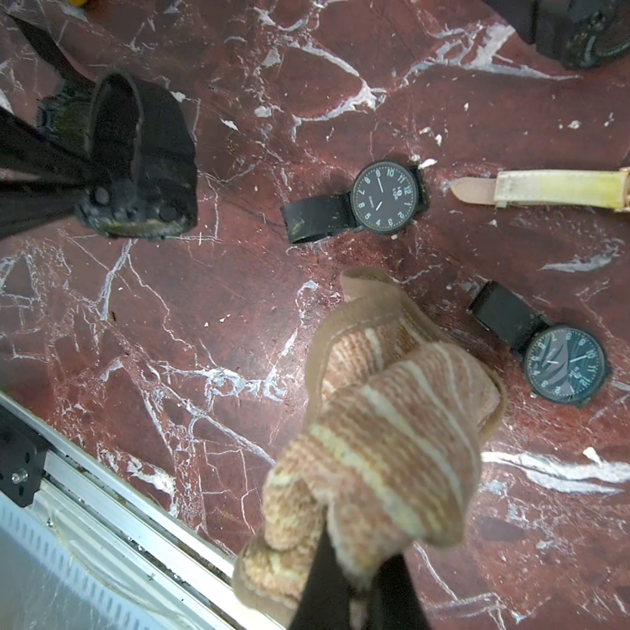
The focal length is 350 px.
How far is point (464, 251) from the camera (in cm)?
20.9
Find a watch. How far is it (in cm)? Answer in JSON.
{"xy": [565, 366], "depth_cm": 18.7}
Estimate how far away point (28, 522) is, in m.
0.36
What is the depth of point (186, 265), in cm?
27.4
